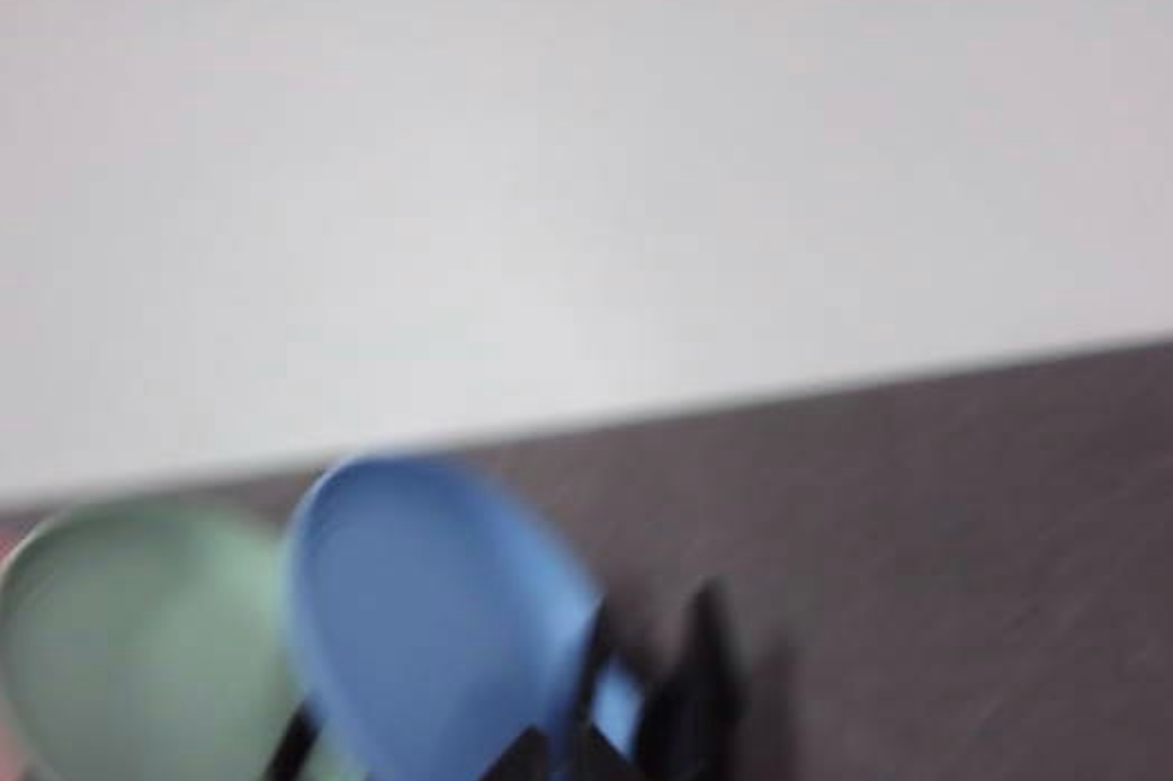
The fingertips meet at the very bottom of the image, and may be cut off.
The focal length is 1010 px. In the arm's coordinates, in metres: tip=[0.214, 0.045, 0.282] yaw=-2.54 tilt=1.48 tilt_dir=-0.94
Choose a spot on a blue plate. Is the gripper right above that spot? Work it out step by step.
Blue plate: pixel (437, 634)
Where the gripper would land: below the picture
Error right in the picture ≈ -0.096 m
Error up in the picture ≈ 0.274 m
Picture right, in the arm's axes = (cos(yaw), sin(yaw)) = (cos(-2.54), sin(-2.54)) = (-0.824, -0.566)
Picture up, in the arm's axes = (-sin(yaw), cos(yaw)) = (0.566, -0.824)
Move = error right · picture right + error up · picture up = -0.096 · (-0.824, -0.566) + 0.274 · (0.566, -0.824) = (0.234, -0.171) m
Target = tip + move = (0.214, 0.045) + (0.234, -0.171) = (0.448, -0.126) m
Length of the move = √(0.234² + (-0.171)²) = 0.290 m
Lined up (within 0.02 m)? 0.290 ≥ 0.02, so no
